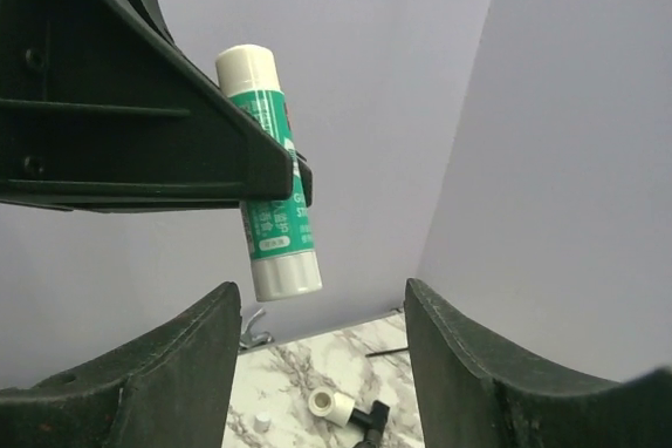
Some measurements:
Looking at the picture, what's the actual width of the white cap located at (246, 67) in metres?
0.017 m
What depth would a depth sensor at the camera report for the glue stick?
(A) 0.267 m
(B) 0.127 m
B
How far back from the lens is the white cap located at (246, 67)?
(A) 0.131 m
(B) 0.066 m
A
